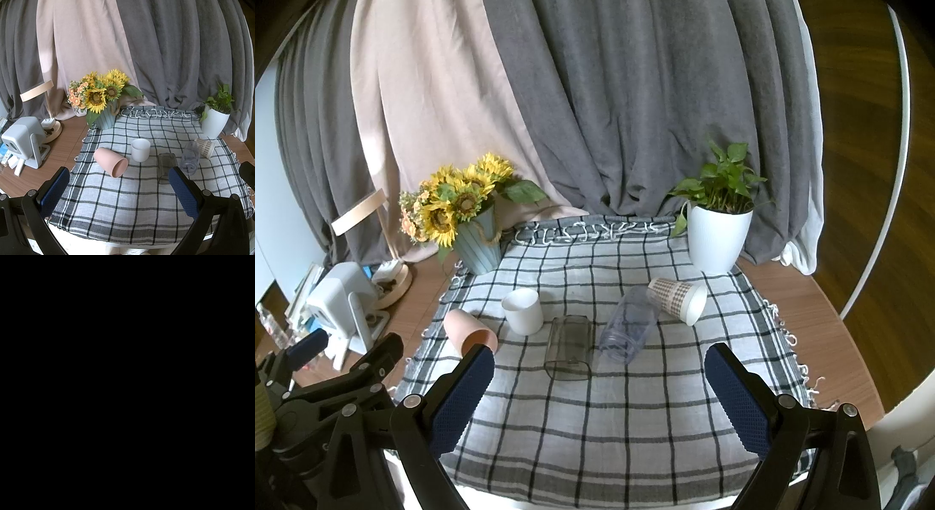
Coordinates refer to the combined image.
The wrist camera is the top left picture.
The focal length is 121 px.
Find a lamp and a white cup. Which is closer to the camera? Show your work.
Lamp: at (48, 121), depth ≈ 59.2 cm
White cup: at (140, 150), depth ≈ 37.9 cm
Compare the depths: 37.9 < 59.2
Closer to the camera: white cup
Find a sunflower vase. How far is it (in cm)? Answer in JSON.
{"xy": [104, 116], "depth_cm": 52.9}
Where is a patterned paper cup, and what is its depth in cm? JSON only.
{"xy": [205, 146], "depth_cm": 37.2}
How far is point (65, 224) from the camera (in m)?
0.245
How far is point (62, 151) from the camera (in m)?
0.495
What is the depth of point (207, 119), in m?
0.446
